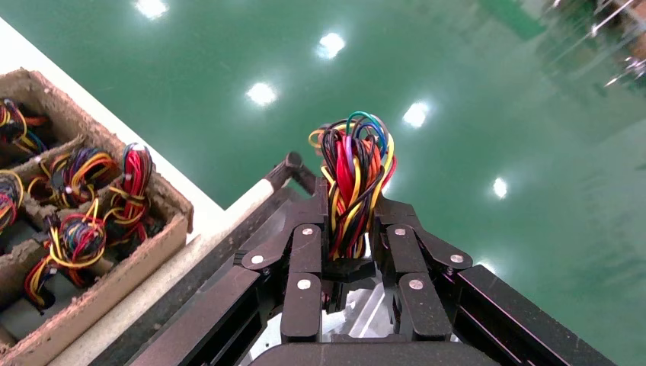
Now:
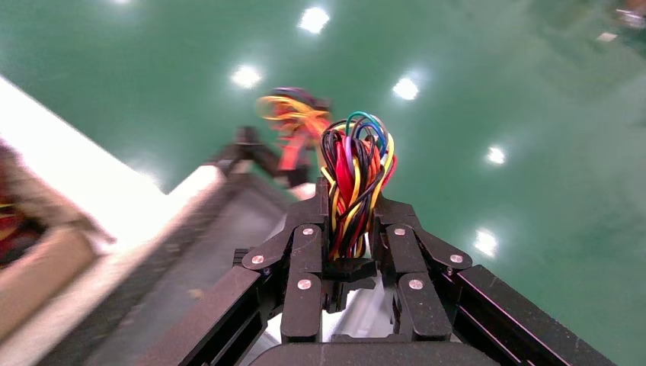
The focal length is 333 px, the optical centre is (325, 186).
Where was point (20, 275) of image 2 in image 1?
[153, 247]
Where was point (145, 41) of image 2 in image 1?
[184, 62]
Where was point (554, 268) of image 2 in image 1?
[550, 298]
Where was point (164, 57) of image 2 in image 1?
[199, 77]
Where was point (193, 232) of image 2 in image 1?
[246, 232]
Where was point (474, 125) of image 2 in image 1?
[479, 157]
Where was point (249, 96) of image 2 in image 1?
[271, 116]
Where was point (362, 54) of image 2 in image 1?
[378, 85]
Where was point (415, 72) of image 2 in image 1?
[425, 103]
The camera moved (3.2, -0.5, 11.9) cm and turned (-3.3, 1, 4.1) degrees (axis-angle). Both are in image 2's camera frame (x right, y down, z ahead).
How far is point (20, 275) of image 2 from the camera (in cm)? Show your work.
Match in image 1: (153, 247)
Lens distortion: small
Corrected for the turn = (153, 247) rotated by (3.3, -1, -4.1) degrees = (151, 240)
Shift in x = 151 - 20 = 131 px
Pixels from centre = 151 - 325 = -174 px
Depth = (focal length * move right - pixels from centre * move ahead) / shift = (333 * 3.2 - (-174) * 11.9) / 131 = (1065.6 - (-2070.6)) / 131 = 3136.2 / 131 = 23.9 cm
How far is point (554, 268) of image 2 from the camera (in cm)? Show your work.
Match in image 1: (550, 298)
Lens distortion: small
Corrected for the turn = (550, 298) rotated by (3.3, -1, -4.1) degrees = (545, 260)
Shift in x = 545 - 554 = -9 px, too small to triangulate
Depth by eye ≈ 160.1 cm
